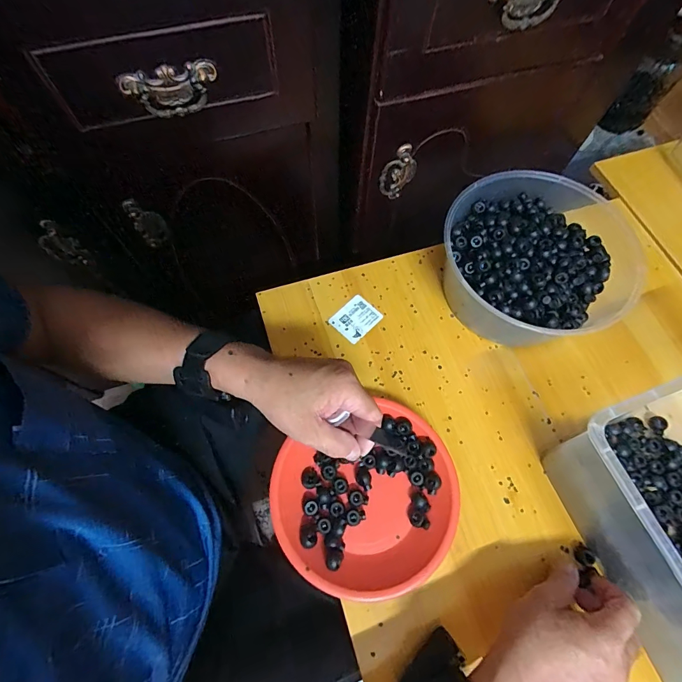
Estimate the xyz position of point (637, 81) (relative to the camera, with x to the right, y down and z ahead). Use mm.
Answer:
(818, -717, 1035)

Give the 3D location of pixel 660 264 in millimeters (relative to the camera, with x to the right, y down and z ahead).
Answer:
(462, -111, 543)

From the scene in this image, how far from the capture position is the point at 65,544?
0.783ft

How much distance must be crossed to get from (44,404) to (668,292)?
733 mm

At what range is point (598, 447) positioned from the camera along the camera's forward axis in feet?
1.015

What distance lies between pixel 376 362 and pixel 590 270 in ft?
0.943

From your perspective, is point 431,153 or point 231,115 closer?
point 231,115

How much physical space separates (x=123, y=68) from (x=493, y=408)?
523 millimetres

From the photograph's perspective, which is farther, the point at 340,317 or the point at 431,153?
the point at 431,153

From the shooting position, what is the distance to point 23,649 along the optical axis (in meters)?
0.193

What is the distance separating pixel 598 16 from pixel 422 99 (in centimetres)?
19.3

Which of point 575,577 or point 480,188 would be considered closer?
point 575,577

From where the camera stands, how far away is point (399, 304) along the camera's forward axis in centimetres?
51.6

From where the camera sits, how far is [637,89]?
3.456 ft

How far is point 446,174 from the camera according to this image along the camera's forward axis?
603 mm

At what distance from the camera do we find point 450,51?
38.4 centimetres

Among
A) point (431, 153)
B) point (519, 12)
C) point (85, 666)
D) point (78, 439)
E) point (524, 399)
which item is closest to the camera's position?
point (85, 666)

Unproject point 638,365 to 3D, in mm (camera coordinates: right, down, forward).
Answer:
(382, 31, 481)

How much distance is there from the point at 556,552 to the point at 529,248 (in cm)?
34.5

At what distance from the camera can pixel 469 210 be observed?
48.9 centimetres

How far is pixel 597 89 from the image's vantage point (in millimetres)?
490

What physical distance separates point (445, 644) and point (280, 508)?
199 millimetres

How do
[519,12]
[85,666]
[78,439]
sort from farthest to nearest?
[519,12]
[78,439]
[85,666]
